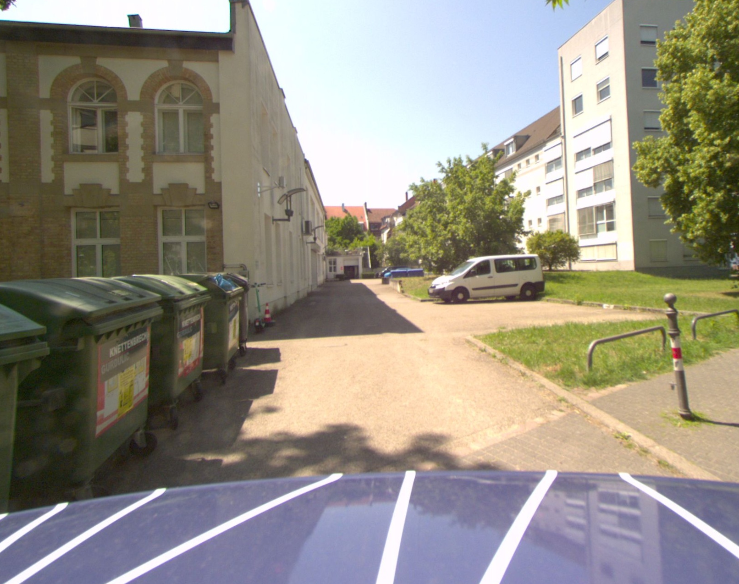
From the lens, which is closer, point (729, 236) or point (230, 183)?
point (230, 183)

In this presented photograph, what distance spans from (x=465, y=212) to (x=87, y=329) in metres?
22.1

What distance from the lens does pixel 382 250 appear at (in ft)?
244

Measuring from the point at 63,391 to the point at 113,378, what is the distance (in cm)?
61

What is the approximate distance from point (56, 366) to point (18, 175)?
11.4 meters

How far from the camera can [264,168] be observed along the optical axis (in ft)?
45.9

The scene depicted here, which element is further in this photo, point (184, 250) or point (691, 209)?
point (691, 209)

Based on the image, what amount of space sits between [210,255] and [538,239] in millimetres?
25326

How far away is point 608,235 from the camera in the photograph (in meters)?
29.6

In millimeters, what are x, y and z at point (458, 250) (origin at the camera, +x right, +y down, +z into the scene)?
(5910, -2660, 26472)

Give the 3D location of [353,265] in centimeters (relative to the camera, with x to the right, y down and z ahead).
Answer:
(-251, -514, 7863)

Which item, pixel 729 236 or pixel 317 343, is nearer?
pixel 317 343

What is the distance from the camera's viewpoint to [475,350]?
24.2ft

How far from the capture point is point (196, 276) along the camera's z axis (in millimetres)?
12270

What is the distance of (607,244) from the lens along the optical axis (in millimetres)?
29556

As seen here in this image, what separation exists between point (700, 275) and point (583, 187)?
10531mm

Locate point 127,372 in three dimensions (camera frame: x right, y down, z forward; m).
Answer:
(-1.81, 0.60, 3.44)

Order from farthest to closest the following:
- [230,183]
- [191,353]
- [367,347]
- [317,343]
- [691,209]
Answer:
1. [691,209]
2. [230,183]
3. [317,343]
4. [367,347]
5. [191,353]

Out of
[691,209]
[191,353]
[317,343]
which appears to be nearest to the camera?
[191,353]

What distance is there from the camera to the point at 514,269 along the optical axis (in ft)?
55.2

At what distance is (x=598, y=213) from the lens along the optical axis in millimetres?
30666

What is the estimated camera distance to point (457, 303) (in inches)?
645

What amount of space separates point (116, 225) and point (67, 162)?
1868mm
